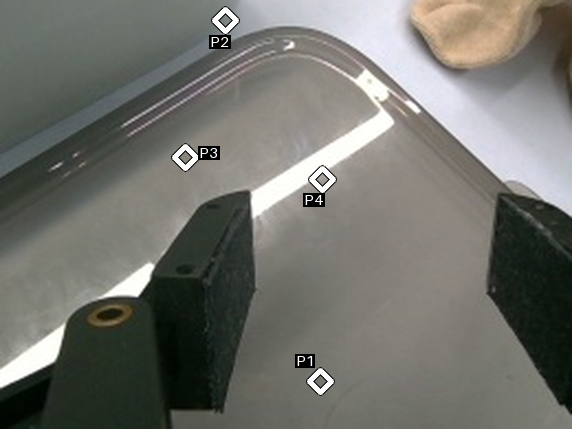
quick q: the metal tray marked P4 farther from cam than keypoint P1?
Yes.
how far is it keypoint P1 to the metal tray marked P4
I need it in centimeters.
6.1 cm.
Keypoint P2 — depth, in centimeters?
16.9 cm.
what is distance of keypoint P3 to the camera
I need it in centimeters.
14.8 cm.
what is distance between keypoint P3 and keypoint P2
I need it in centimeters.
5.6 cm.
